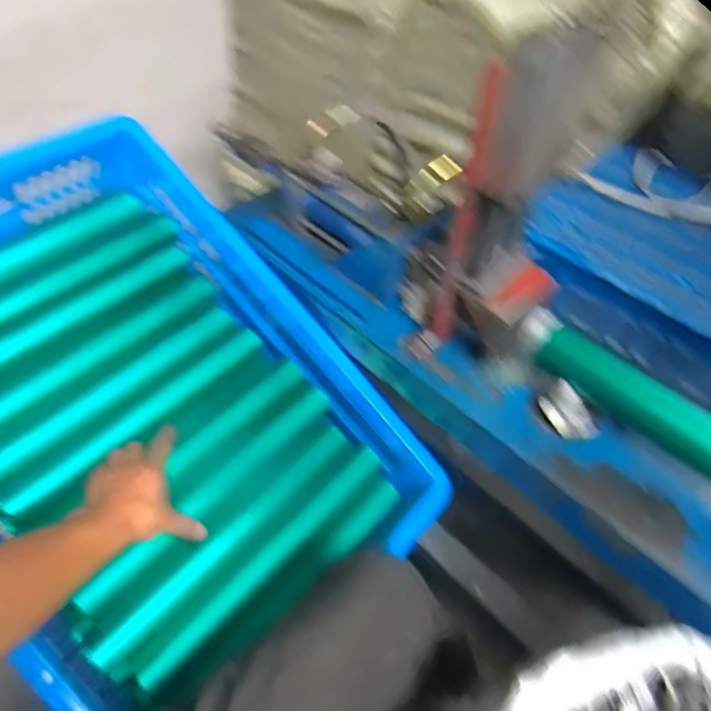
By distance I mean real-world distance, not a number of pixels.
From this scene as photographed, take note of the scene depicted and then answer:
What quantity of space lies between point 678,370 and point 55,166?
38.19 inches

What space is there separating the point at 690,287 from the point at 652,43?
44.2 cm

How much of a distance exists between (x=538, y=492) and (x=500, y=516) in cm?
30.0

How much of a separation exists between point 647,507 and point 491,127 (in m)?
0.380

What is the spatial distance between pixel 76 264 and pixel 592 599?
86.8cm

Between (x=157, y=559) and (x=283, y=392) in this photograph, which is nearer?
(x=157, y=559)

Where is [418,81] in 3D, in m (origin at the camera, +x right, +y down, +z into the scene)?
(0.118, -0.509, 1.044)

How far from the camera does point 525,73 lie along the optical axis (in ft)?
1.357

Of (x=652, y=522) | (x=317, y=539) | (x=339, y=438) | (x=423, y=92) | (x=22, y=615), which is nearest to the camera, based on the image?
(x=22, y=615)

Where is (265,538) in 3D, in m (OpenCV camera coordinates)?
(-0.107, 0.217, 0.666)

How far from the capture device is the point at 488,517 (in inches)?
39.40

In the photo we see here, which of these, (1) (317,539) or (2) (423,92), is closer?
(1) (317,539)

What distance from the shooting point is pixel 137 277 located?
2.542 ft

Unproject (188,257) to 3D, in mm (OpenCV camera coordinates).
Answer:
(-238, -140, 802)

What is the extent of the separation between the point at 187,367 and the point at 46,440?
0.619 ft

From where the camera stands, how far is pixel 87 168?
0.754 metres

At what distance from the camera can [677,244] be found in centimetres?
101.1

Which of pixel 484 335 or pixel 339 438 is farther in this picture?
pixel 339 438

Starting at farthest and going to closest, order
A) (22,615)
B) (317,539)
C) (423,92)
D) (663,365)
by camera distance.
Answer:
(423,92)
(663,365)
(317,539)
(22,615)

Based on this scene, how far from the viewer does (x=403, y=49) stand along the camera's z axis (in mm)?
1000

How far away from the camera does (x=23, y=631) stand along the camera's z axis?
41.5 cm

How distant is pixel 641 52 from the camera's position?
1008 mm

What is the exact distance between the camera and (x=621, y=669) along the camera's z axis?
1.585 feet
